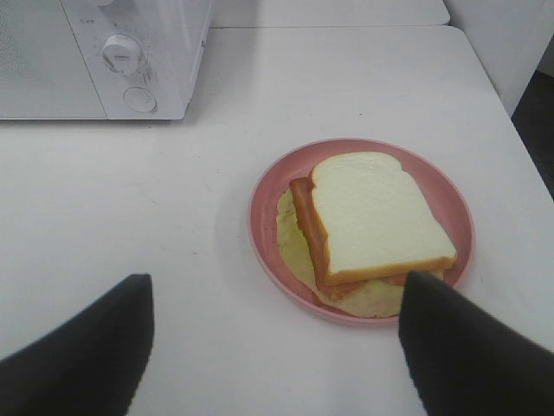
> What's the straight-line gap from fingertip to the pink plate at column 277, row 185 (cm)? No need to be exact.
33 cm
